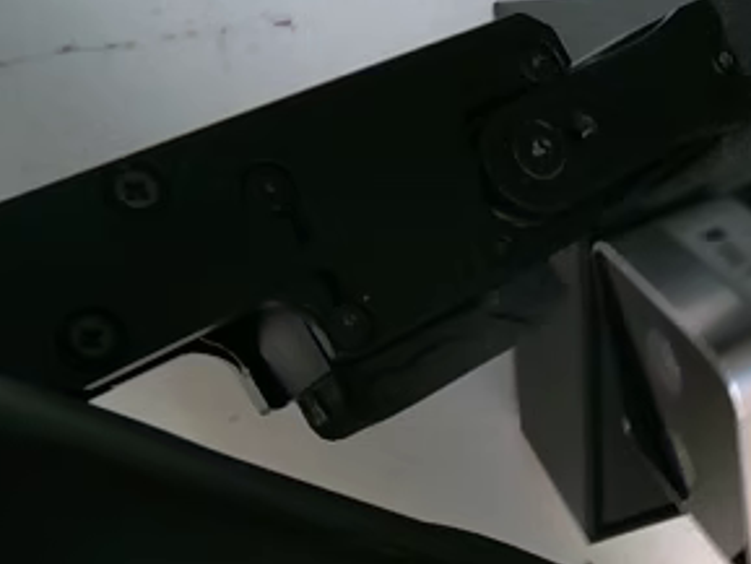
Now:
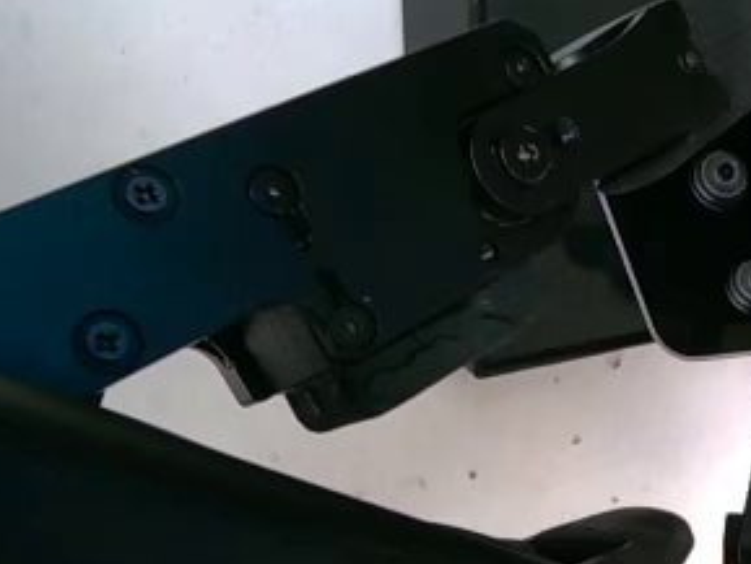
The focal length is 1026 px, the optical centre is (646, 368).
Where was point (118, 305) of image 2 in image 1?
on the gripper
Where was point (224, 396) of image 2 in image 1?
hidden
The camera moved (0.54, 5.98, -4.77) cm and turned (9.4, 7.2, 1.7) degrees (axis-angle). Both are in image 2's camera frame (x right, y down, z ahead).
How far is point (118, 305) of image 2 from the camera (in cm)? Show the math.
In image 1: it moves with the camera, so can't triangulate
Estimated depth: about 6.9 cm
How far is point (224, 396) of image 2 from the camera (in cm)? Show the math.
In image 1: hidden, so can't triangulate
Estimated depth: about 23.5 cm
